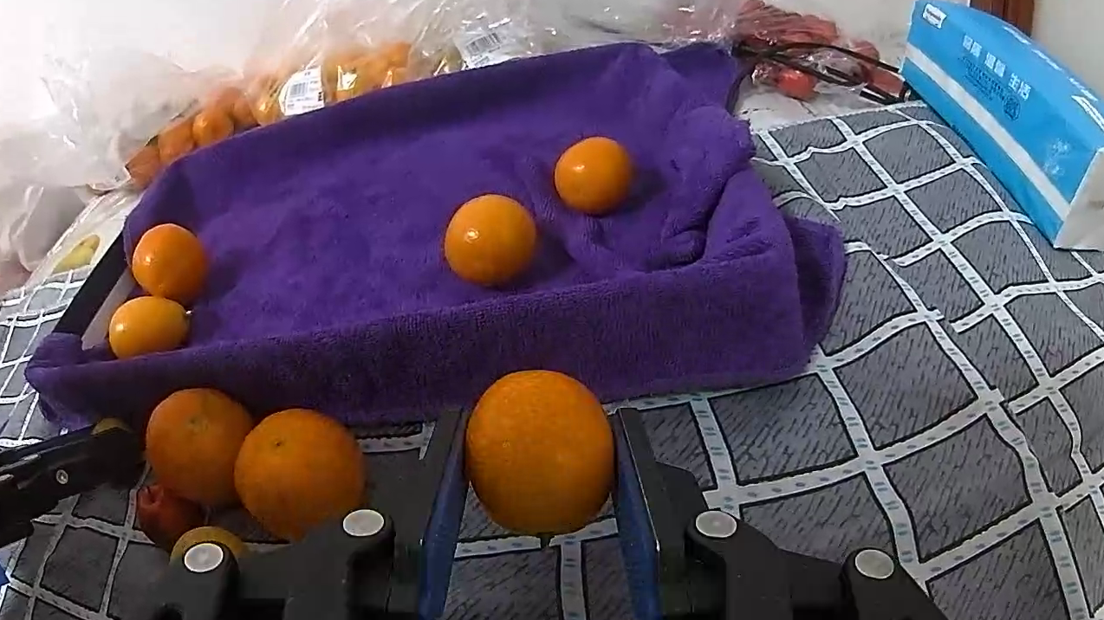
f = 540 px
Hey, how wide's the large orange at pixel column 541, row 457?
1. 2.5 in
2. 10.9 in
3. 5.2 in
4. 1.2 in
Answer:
4
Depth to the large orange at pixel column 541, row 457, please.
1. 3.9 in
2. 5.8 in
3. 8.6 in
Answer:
1
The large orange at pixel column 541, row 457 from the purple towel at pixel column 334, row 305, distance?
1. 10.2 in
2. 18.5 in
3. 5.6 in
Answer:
3
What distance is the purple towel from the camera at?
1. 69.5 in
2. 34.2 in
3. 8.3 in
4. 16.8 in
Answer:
3
